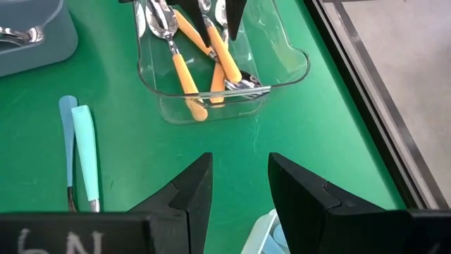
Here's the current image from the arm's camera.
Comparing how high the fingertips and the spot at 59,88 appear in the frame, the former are lower.
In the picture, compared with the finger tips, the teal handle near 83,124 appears higher.
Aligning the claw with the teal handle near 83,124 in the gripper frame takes 17.3 cm left and 3.5 cm down.
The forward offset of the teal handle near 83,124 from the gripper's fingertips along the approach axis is 15.0 cm.
